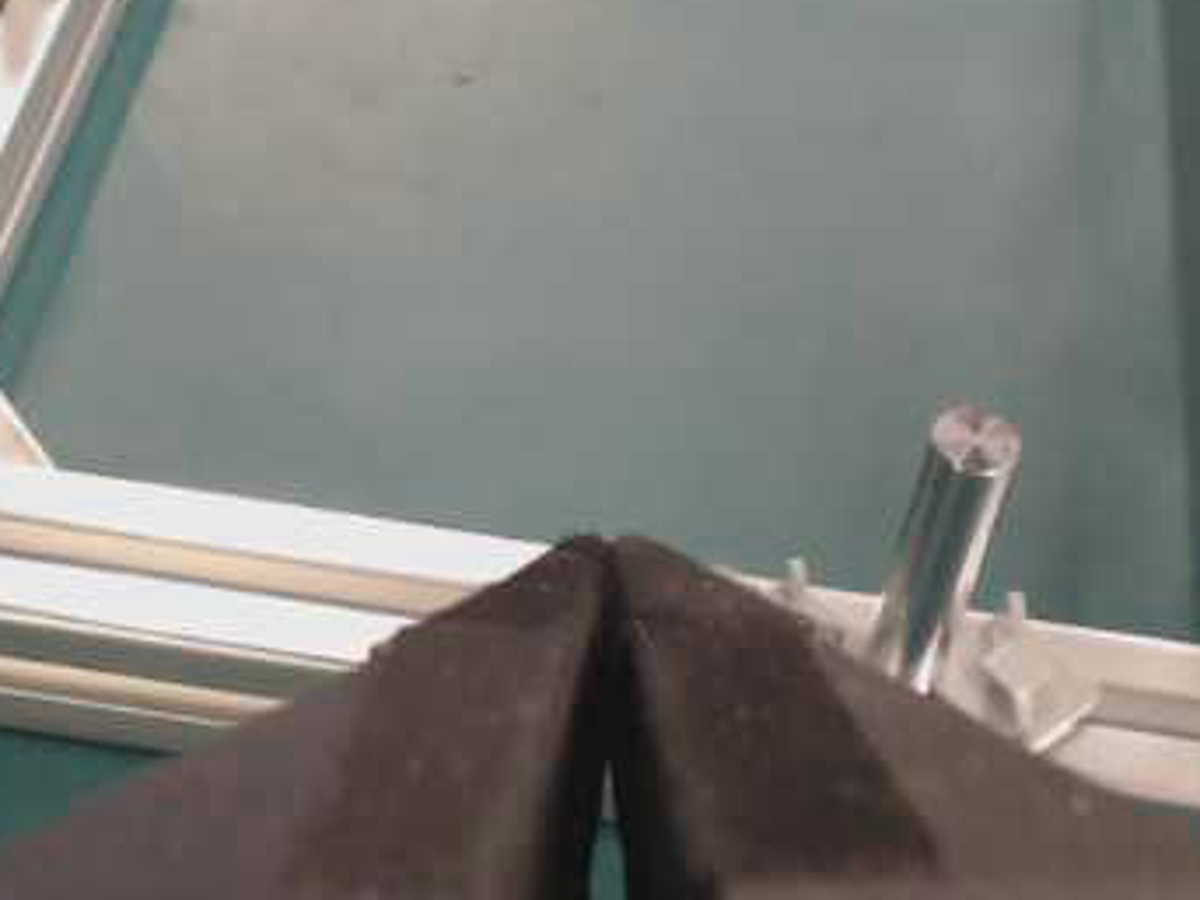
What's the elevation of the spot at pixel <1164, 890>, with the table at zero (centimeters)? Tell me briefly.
Measured up from the table, the spot at pixel <1164, 890> is at 23.4 centimetres.
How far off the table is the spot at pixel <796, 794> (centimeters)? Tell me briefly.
Relative to the table, the height of the spot at pixel <796, 794> is 22.6 centimetres.
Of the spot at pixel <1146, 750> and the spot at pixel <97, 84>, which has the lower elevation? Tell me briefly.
The one that's lower is the spot at pixel <97, 84>.
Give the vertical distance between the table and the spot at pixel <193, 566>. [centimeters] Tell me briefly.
Measured up from the table, the spot at pixel <193, 566> is at 2.3 centimetres.
